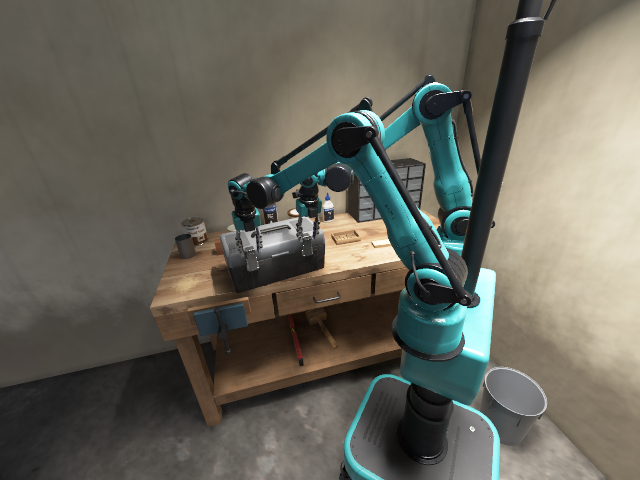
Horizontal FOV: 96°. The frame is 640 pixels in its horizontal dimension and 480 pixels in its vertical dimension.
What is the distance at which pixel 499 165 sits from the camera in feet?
2.05

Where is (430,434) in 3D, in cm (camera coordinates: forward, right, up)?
(103.4, 39.5, -69.5)

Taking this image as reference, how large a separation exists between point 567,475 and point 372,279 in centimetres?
117.3

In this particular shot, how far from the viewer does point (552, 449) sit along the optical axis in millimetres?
1333

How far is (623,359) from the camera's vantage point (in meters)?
1.10

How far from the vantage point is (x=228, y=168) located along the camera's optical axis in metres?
1.52

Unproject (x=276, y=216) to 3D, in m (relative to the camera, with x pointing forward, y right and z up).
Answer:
(1.592, -0.240, 0.129)

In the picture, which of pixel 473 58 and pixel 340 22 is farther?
pixel 473 58

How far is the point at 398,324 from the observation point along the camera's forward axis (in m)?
0.70

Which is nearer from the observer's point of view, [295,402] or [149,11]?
[149,11]

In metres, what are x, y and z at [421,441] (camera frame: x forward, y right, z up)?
(1.067, 0.375, -0.744)

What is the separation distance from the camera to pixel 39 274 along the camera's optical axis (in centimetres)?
151.7

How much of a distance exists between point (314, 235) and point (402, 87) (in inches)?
40.85

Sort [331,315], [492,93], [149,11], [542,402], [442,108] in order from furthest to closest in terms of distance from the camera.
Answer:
[331,315]
[492,93]
[542,402]
[149,11]
[442,108]

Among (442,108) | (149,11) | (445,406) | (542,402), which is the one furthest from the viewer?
(542,402)

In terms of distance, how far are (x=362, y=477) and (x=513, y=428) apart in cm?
72.6

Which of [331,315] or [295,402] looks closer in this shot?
[295,402]

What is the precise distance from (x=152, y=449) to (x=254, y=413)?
49.4 centimetres

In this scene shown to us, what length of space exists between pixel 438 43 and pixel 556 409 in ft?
6.33

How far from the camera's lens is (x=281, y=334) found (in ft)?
5.70

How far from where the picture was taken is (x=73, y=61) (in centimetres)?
118.5

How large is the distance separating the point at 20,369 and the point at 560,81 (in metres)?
3.14

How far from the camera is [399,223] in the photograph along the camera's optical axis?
23.67 inches
